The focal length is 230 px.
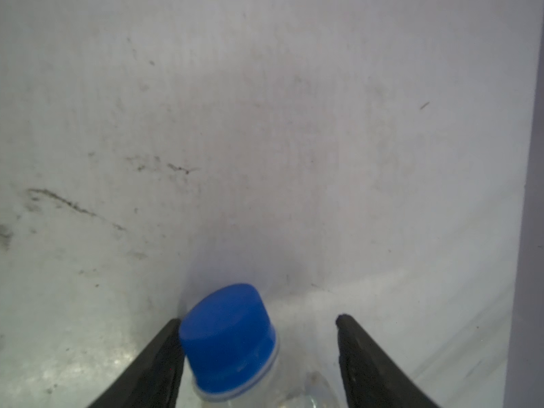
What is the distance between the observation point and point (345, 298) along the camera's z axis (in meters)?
0.121

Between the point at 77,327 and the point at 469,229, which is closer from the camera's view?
the point at 77,327

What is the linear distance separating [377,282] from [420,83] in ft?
0.309

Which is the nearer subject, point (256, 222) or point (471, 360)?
point (256, 222)

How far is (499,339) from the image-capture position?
0.163 meters

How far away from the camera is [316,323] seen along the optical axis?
0.118 m

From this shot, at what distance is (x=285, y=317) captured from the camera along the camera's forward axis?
112 millimetres

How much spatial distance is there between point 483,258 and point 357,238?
0.090m

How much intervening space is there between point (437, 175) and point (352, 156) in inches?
2.03

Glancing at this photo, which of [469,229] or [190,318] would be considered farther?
[469,229]

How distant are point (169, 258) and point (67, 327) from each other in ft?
0.145

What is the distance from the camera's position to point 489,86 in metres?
0.124

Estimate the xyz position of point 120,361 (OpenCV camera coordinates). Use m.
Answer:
(-0.063, 0.061, 0.093)

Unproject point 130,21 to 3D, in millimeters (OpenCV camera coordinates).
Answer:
(-48, -58, 73)

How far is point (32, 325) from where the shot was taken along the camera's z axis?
80 millimetres

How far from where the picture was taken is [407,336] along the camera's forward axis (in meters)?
0.138

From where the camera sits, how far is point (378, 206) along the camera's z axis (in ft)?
0.383

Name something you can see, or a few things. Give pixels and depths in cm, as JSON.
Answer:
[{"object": "blue-capped bottle", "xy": [229, 339], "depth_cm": 7.4}]
